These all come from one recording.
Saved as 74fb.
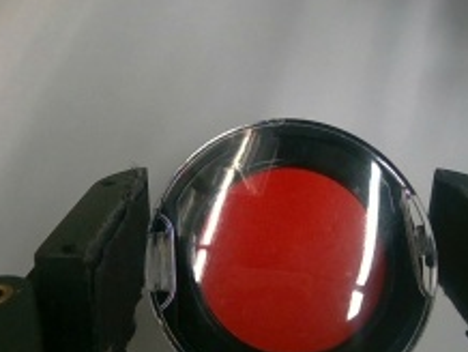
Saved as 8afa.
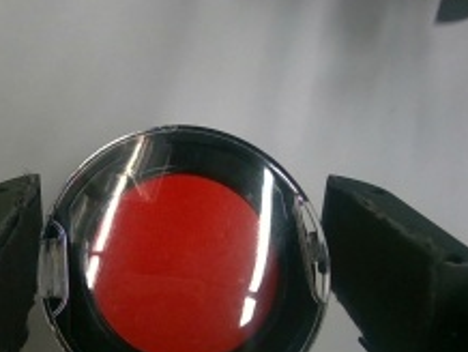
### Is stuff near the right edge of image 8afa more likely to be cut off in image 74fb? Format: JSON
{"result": "yes"}

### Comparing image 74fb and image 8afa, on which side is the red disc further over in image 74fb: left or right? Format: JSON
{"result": "right"}

